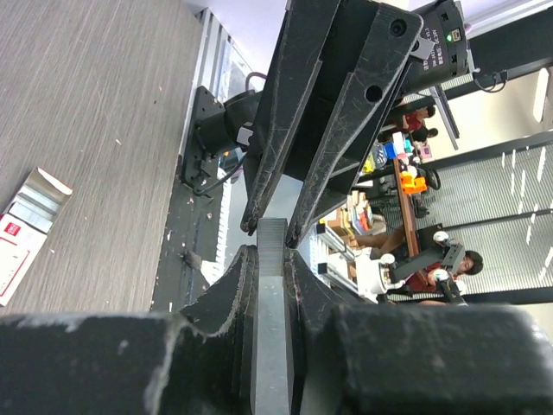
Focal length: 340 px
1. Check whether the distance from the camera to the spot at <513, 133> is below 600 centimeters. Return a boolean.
True
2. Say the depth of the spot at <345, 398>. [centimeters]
3.3 centimeters
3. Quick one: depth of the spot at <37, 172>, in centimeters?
31.8 centimeters
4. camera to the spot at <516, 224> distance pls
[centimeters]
265.8 centimeters
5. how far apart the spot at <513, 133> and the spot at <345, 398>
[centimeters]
349.1 centimeters
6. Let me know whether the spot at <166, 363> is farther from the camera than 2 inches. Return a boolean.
False
